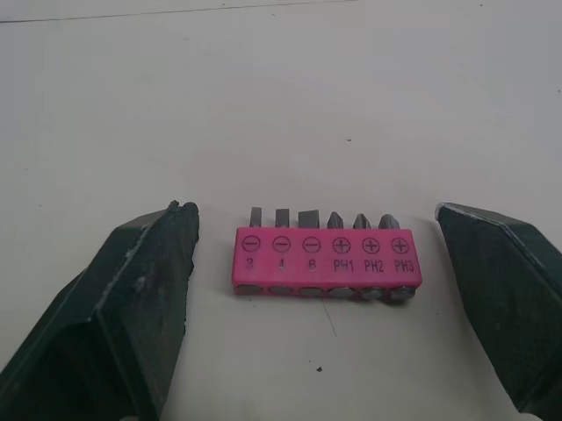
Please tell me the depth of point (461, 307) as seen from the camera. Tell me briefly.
By my estimate, point (461, 307) is 93 mm from the camera.

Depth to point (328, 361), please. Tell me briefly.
Measured from the camera, point (328, 361) is 84 mm away.

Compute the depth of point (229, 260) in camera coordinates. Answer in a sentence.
Relative to the camera, point (229, 260) sits at a depth of 98 mm.

